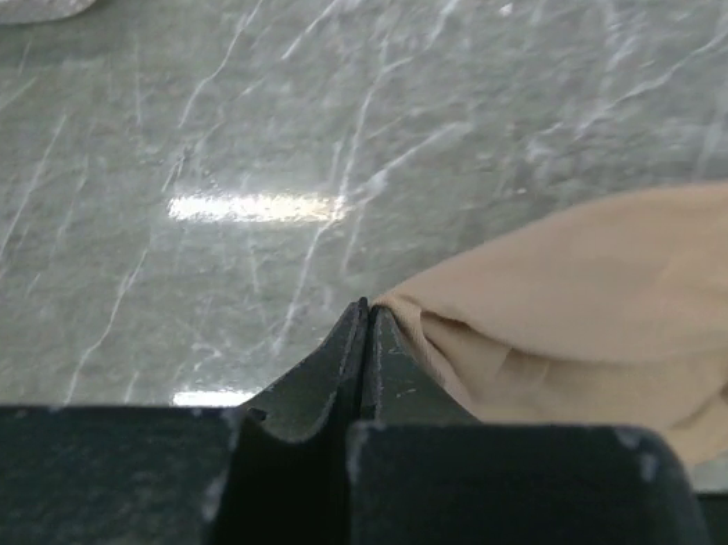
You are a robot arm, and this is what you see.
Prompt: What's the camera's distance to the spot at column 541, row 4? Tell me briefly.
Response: Looks like 18.0 inches.

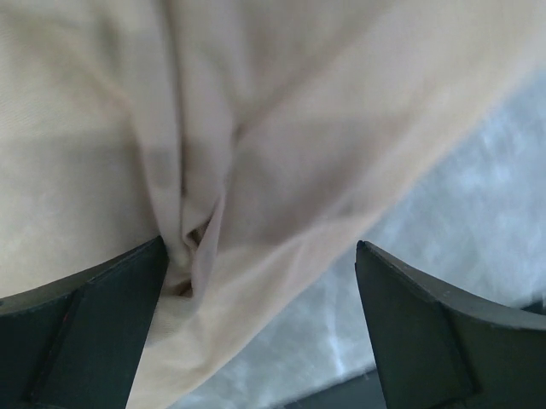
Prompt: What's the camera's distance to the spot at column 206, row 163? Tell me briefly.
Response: Looks like 5.5 inches.

